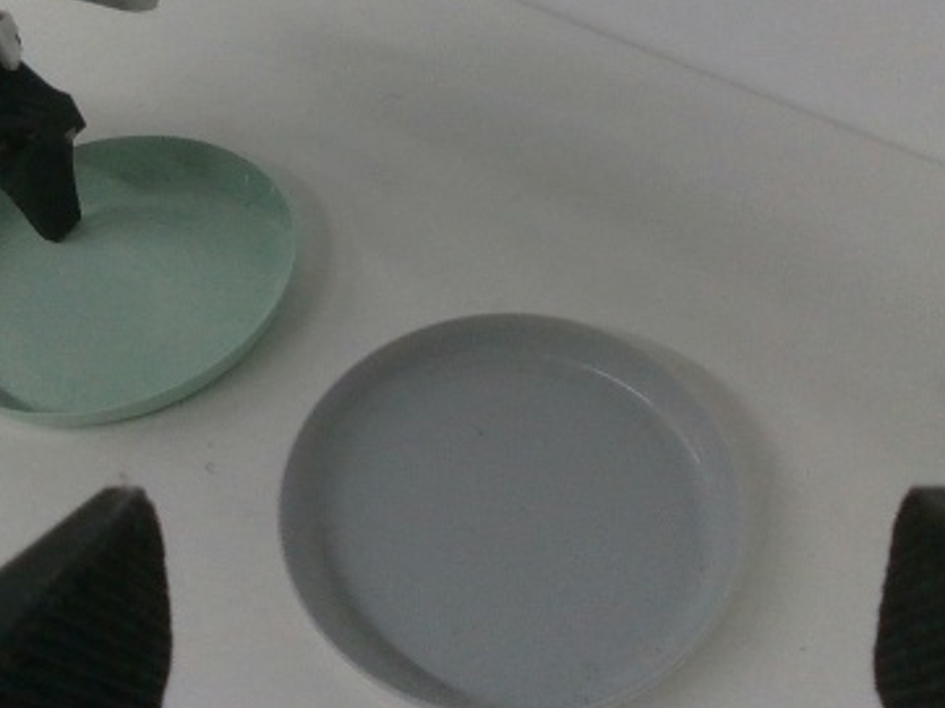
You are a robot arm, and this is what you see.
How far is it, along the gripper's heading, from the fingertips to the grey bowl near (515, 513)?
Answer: Still 32.3 centimetres.
